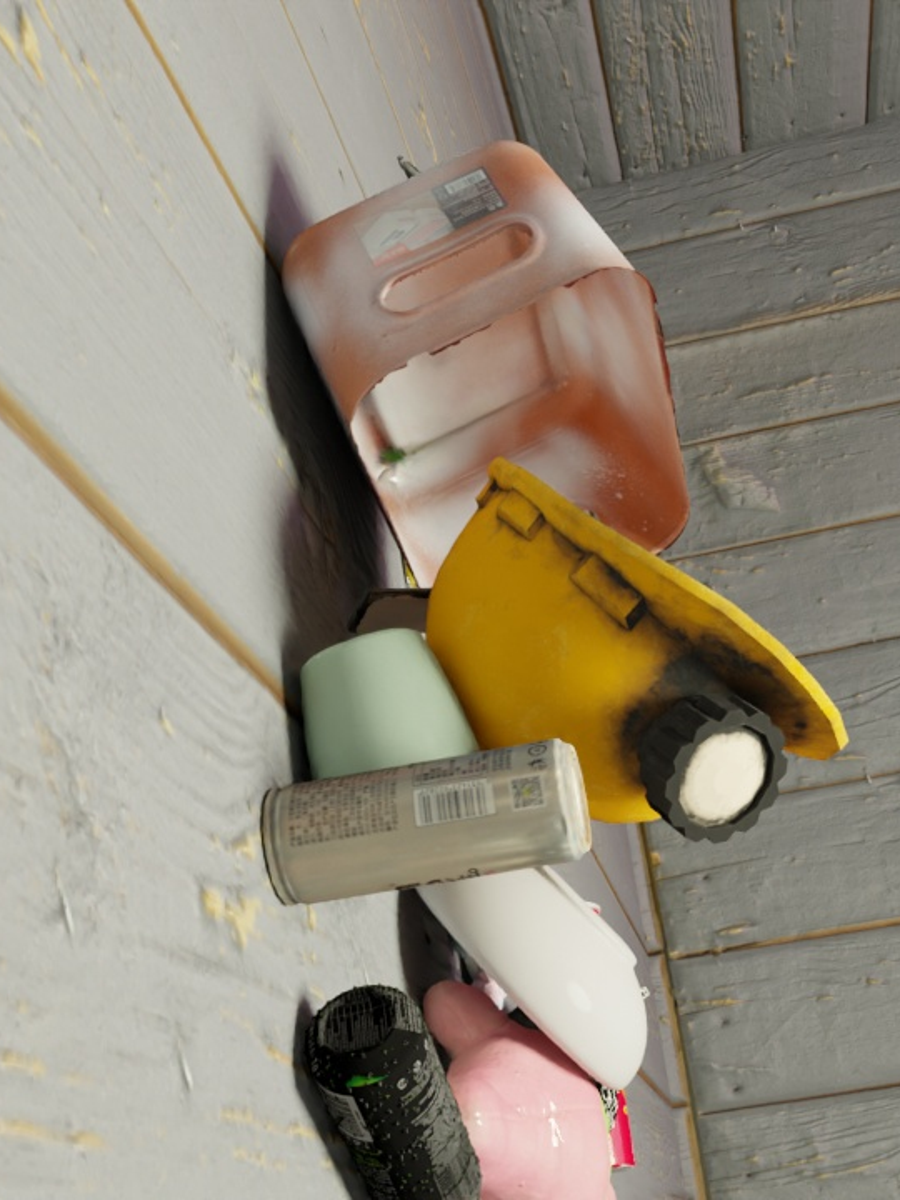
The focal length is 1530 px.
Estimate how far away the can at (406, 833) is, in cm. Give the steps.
Edge pixels: (261, 850), (585, 796)
Real size ~ 14.3 cm
Size in the image = sqrt((585 - 261)**2 + (850 - 796)**2) = 328 px
Depth = focal length * real size / size in the image = 1530 * 14.3 / 328 = 66.7 cm
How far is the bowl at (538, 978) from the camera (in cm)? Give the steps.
Edge pixels: (446, 882), (624, 1088)
Real size ~ 16.5 cm
Size in the image = sqrt((624 - 446)**2 + (1088 - 882)**2) = 272 px
Depth = focal length * real size / size in the image = 1530 * 16.5 / 272 = 92.8 cm
